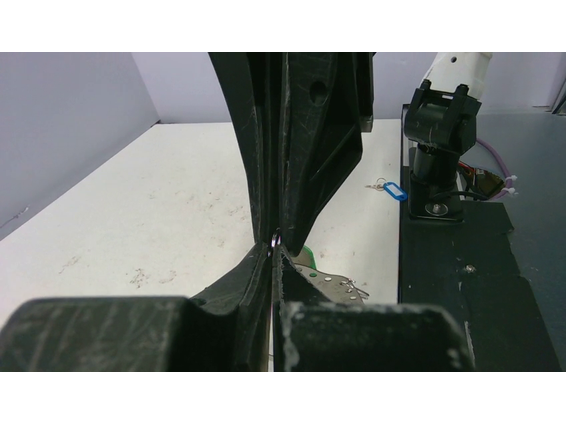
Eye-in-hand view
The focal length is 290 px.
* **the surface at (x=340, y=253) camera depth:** 394 mm.
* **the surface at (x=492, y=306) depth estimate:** 306 mm.
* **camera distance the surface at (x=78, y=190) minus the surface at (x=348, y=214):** 188 mm.
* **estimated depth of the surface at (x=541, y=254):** 344 mm.
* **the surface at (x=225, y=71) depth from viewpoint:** 134 mm.
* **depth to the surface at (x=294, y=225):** 142 mm.
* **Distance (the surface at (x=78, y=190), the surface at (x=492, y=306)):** 773 mm.
